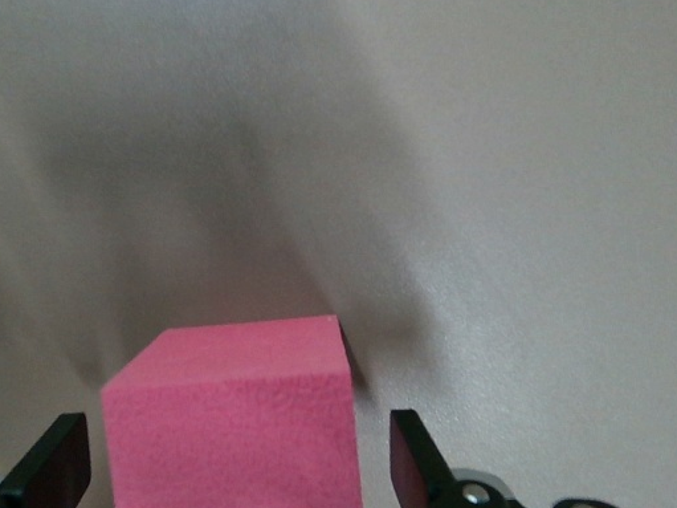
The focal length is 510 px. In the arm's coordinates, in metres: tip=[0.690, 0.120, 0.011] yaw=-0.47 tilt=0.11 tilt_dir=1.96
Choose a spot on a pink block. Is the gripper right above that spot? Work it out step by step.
Pink block: pixel (232, 441)
Where the gripper would land: (240, 418)
Gap right in the image: about 0.004 m
Gap up in the image: about 0.013 m, after correcting for the viewing angle (in raw pixels, the point is below the landing spot)
Image right, in the arm's axes = (cos(yaw), sin(yaw)) = (cos(-0.47), sin(-0.47)) = (0.892, -0.453)
Image up, in the arm's axes = (-sin(yaw), cos(yaw)) = (0.453, 0.892)
Move = gap right * image right + gap up * image up = 0.004 * (0.892, -0.453) + 0.013 * (0.453, 0.892) = (0.009, 0.010) m
Target = tip + move = (0.690, 0.120) + (0.009, 0.010) = (0.699, 0.130) m
Length of the move = sqrt(0.009^2 + 0.010^2) = 0.013 m
Lined up (within 0.02 m)? 0.013 < 0.02, so yes
